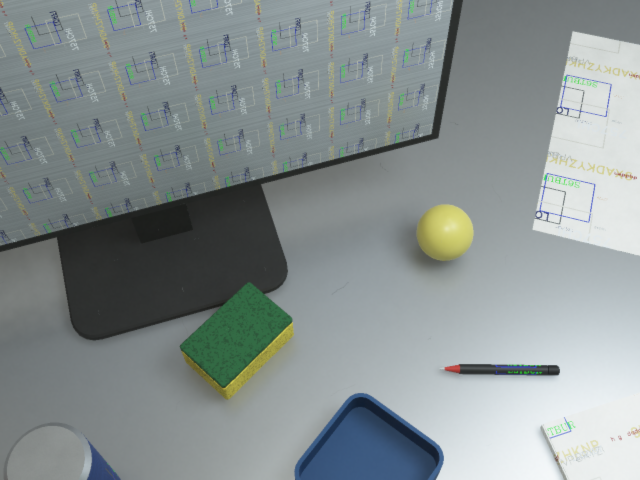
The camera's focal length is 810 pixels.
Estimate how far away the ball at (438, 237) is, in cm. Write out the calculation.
Physical size: about 5.5 cm
Edge pixels: (425, 252), (464, 212)
Apparent size = sqrt((464 - 425)^2 + (252 - 212)^2) = 56 px
Depth = focal length * physical size / apparent size = 810 * 5.5 / 56 = 79.6 cm
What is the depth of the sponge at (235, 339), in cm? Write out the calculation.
Physical size: about 9.5 cm
Edge pixels: (200, 375), (274, 303)
Apparent size = sqrt((274 - 200)^2 + (375 - 303)^2) = 103 px
Depth = focal length * physical size / apparent size = 810 * 9.5 / 103 = 74.7 cm
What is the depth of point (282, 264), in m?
0.825
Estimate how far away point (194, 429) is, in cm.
74.8
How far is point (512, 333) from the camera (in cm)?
79.3
